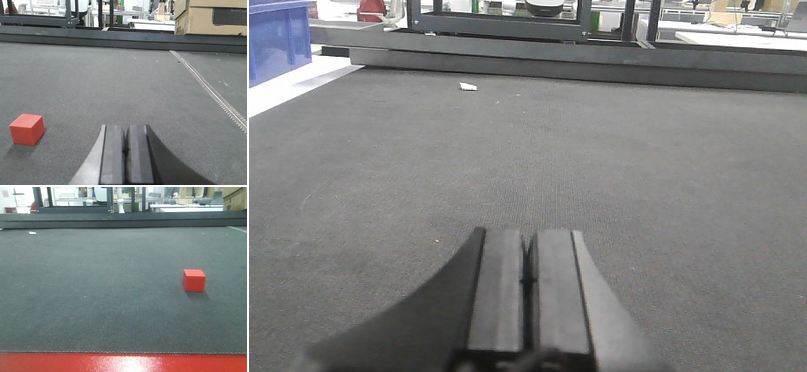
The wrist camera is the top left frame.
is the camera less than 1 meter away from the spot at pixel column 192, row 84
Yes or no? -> Yes.
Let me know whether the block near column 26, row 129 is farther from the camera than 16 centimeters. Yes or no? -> Yes.
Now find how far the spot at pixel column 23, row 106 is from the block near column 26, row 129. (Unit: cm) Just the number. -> 14.5
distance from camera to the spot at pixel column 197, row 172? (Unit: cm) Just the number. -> 27.1
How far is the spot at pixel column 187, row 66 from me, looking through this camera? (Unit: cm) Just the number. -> 73.1
